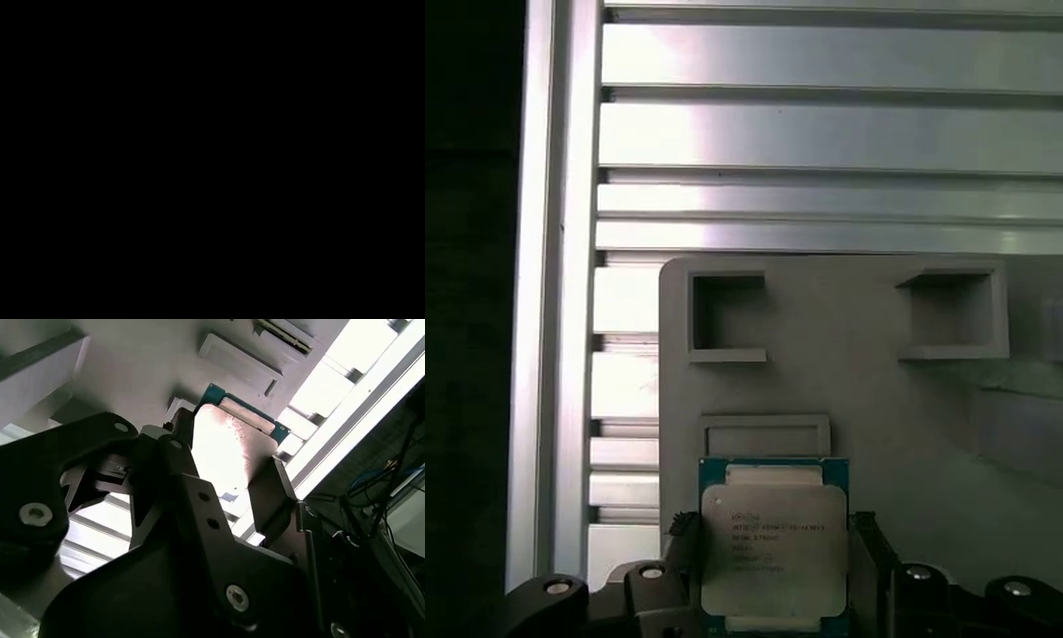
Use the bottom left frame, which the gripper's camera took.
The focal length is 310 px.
am i right that pixel (254, 571) is further from camera than the cpu at pixel (230, 438) -> No.
Between pixel (21, 551) and pixel (171, 321), how much farther out is the latter? A rough figure will do. Use a full sentence. -> From the camera, pixel (171, 321) is more distant than pixel (21, 551) by 131 mm.
Guess how far pixel (335, 375) is from the lens. A rough figure will do. Use a full sentence. -> From where the picture was taken, pixel (335, 375) is about 218 mm away.
Distance of pixel (57, 428) from the lens? A rough figure will do. Tell me briefly. -> The camera depth at pixel (57, 428) is 93 mm.
Estimate depth: pixel (175, 348). A rough figure will do. Use a full sentence. -> Relative to the camera, pixel (175, 348) sits at a depth of 202 mm.
Checking: how far is pixel (152, 577) from my camera right now? A rough figure will do. Tell me briefly. -> Pixel (152, 577) sits 70 mm from the camera.
How far do you reckon pixel (57, 428) is from the cpu at pixel (230, 438)? A rough figure will do. Use a full sentence. -> The vector from pixel (57, 428) to the cpu at pixel (230, 438) has a length of 78 mm.
